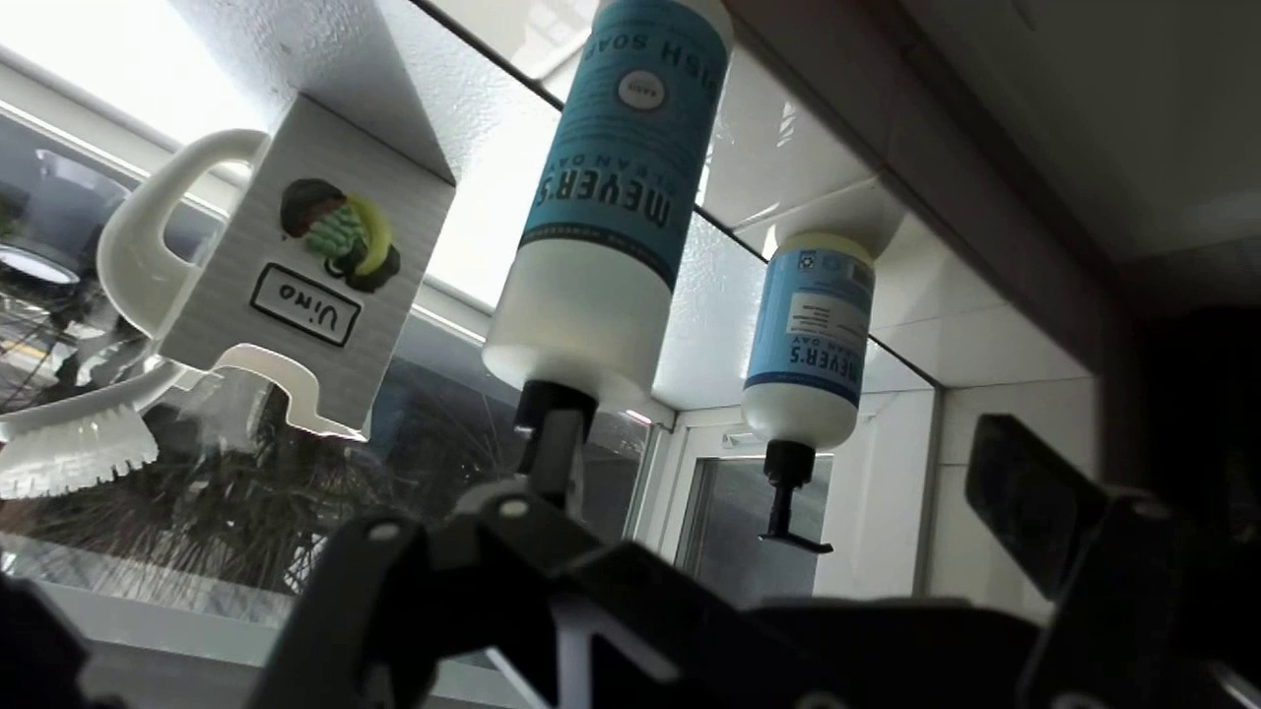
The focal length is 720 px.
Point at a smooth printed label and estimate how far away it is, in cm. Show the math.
Location: (619, 180)
Opposite edges: (562, 113), (704, 154)
Size in the image = sqrt((704 - 562)^2 + (154 - 113)^2) = 148 px
Real size: about 5.8 cm
Distance from the camera = focal length * real size / size in the image = 720 * 5.8 / 148 = 28.2 cm
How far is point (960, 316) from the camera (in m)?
0.488
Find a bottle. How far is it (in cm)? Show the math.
Location: (803, 385)
Opposite edges: (774, 538), (833, 235)
Size in the image = sqrt((833 - 774)^2 + (538 - 235)^2) = 309 px
Real size: about 17.9 cm
Distance from the camera = focal length * real size / size in the image = 720 * 17.9 / 309 = 41.7 cm
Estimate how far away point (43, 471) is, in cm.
33.3
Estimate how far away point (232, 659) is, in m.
0.466
